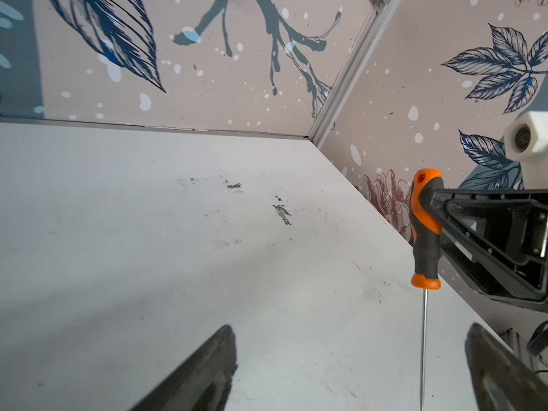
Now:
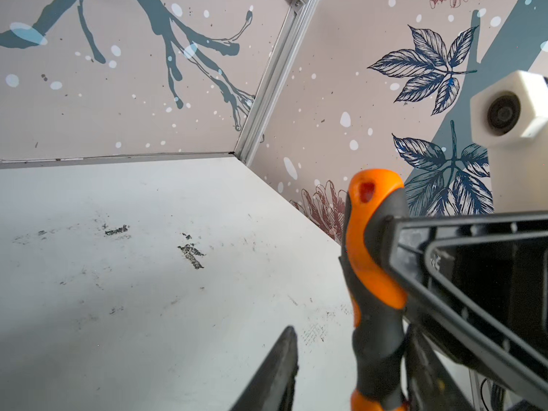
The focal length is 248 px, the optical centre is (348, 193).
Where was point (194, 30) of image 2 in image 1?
[295, 30]
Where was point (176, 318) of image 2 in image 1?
[275, 256]
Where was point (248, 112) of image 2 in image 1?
[324, 102]
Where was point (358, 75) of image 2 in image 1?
[431, 71]
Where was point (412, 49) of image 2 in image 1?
[490, 48]
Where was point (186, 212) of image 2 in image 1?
[276, 180]
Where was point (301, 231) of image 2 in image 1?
[363, 211]
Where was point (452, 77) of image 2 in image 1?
[530, 76]
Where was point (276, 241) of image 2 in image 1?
[343, 215]
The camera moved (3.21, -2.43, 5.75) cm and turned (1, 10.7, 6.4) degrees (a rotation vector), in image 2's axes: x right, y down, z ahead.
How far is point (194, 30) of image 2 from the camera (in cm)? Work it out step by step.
Same point in image 1: (295, 30)
Lens distortion: small, but non-square pixels can throw off triangulation
Depth by eye ≈ 45.3 cm
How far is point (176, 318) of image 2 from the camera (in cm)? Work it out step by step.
Same point in image 1: (275, 256)
Lens distortion: small, but non-square pixels can throw off triangulation
Depth by eye ≈ 28.1 cm
